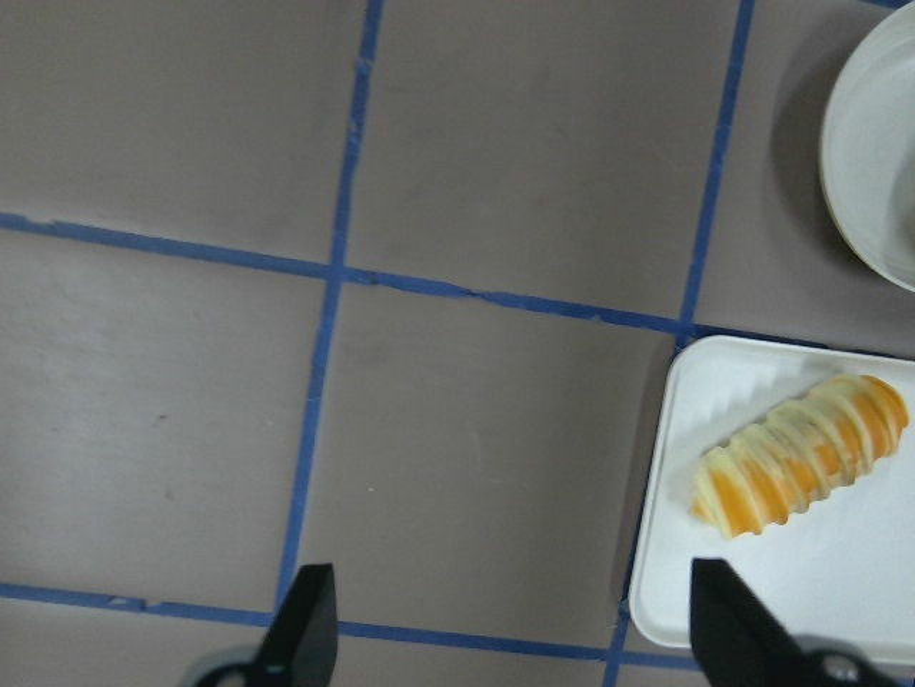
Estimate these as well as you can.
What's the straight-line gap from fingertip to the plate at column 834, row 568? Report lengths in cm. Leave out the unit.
41.8
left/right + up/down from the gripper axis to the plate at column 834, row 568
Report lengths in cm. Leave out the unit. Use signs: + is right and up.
(25.4, -13.4)
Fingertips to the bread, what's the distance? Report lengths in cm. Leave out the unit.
33.6
